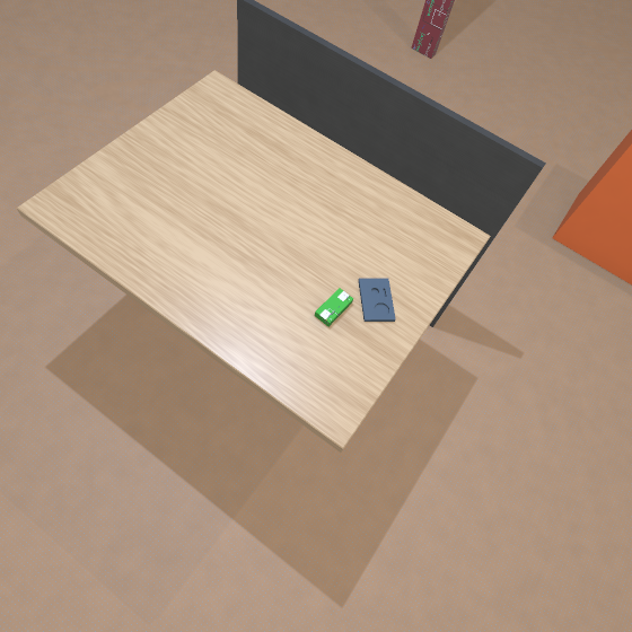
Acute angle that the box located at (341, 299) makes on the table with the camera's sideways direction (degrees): 50
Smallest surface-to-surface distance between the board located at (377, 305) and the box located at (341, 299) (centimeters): 2
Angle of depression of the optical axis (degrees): 60
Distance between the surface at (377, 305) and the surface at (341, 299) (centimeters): 8
